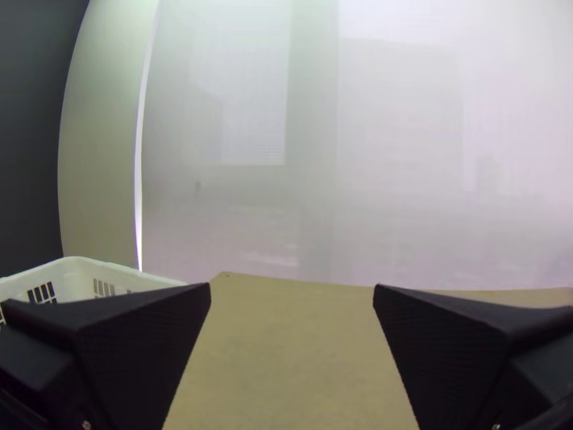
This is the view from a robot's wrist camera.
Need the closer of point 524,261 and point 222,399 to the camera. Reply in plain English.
Going with point 222,399.
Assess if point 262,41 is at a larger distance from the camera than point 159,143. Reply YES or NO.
NO
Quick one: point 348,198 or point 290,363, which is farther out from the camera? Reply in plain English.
Looks like point 348,198.
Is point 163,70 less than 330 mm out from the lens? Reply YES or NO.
NO
